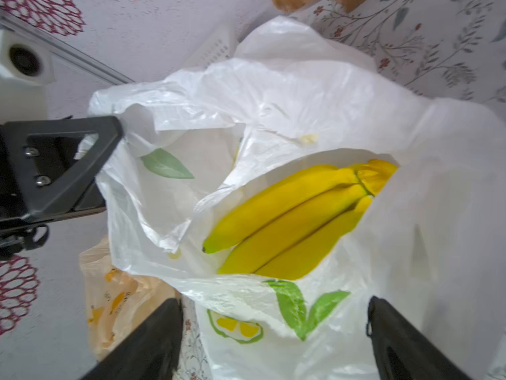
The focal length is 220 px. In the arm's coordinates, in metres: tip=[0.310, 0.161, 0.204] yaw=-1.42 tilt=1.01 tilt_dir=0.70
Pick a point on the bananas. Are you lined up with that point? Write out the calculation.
Bananas: at (290, 217)
Going straight down, the gripper lands at: (396, 289)
Gap right in the image ≈ -0.058 m
Gap up in the image ≈ 0.060 m
Image right, in the arm's axes = (cos(yaw), sin(yaw)) = (cos(-1.42), sin(-1.42)) = (0.150, -0.989)
Image up, in the arm's axes = (-sin(yaw), cos(yaw)) = (0.989, 0.150)
Move = gap right × image right + gap up × image up = -0.058 × (0.150, -0.989) + 0.060 × (0.989, 0.150) = (0.051, 0.066) m
Target = tip + move = (0.310, 0.161) + (0.051, 0.066) = (0.361, 0.227) m
Distance to move = √(0.051² + 0.066²) = 0.083 m
Lined up (within 0.02 m)? 0.083 ≥ 0.02, so no
